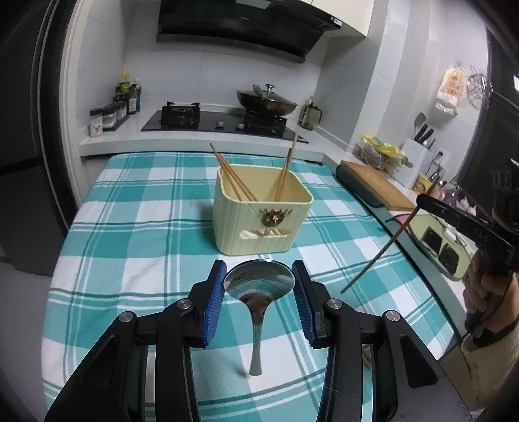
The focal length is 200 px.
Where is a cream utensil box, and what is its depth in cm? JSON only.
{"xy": [242, 224], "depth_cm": 32.4}
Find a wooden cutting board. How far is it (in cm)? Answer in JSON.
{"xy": [372, 178], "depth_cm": 69.3}
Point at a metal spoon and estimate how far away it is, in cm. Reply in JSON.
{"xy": [258, 281], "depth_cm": 10.4}
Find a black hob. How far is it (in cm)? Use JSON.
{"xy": [210, 120], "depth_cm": 86.2}
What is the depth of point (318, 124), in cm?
120.2
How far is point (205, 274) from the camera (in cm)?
32.5
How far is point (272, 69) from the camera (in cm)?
102.7
